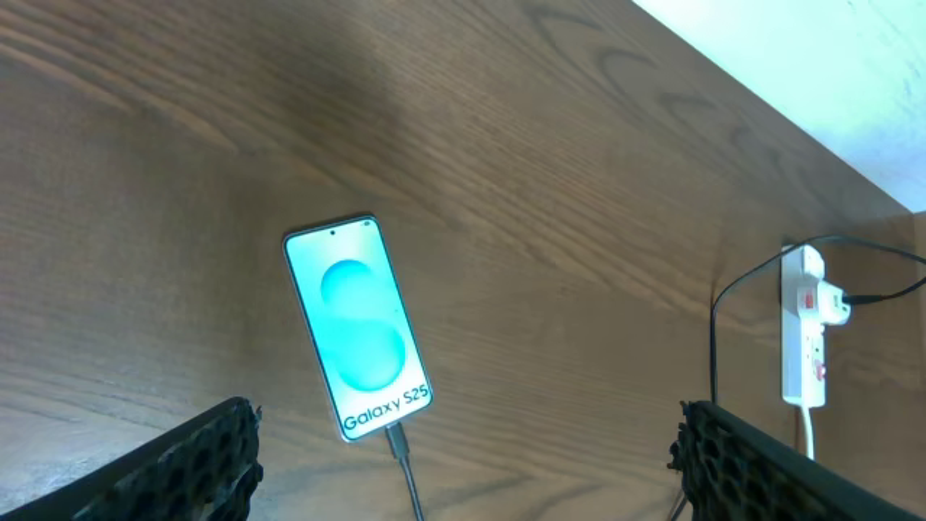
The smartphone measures 2.6 inches across.
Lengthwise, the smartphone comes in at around 5.8 inches.
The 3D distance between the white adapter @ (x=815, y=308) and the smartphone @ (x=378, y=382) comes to 21.3 inches.
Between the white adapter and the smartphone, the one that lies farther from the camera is the white adapter.
